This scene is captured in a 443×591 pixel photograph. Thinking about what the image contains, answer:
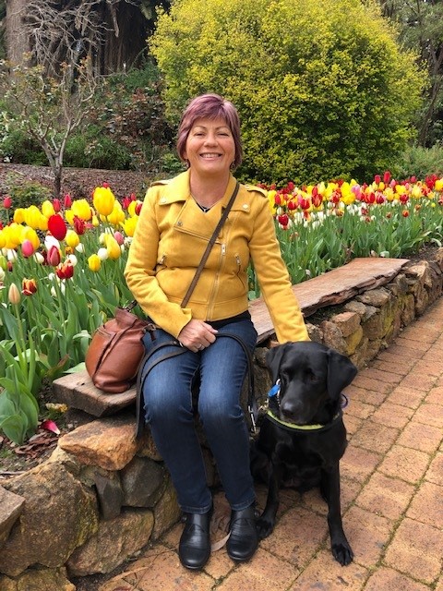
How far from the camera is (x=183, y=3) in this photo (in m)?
10.3

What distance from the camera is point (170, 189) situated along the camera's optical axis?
7.79 feet

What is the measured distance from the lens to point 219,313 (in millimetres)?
2344

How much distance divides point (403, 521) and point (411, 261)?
338cm

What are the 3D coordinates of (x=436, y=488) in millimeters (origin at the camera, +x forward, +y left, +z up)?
(2547, -1029, -923)

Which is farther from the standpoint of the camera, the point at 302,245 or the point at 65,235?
the point at 302,245

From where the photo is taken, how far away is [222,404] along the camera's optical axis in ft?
6.70

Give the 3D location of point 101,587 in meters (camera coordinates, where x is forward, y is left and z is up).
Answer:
(2.02, 0.45, -1.11)

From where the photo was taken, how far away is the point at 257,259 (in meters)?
2.44

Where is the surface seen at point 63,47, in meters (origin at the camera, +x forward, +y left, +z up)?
(17.27, 5.15, 8.06)

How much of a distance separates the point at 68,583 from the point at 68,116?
7761mm

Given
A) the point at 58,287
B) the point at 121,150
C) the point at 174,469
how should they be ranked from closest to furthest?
1. the point at 174,469
2. the point at 58,287
3. the point at 121,150

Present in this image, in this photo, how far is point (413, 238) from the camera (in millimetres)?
5402

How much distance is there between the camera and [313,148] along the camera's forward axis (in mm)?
8625

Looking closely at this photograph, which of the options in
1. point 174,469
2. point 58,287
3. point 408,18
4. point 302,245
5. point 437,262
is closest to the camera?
point 174,469

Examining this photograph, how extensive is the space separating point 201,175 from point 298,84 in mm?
6861

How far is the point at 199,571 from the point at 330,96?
7.89 m

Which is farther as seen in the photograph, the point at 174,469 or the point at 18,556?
the point at 174,469

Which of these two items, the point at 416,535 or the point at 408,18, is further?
the point at 408,18

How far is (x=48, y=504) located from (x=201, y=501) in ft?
2.08

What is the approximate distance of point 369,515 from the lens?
237 cm

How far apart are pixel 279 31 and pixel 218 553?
8.52 metres

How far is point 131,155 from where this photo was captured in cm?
1058
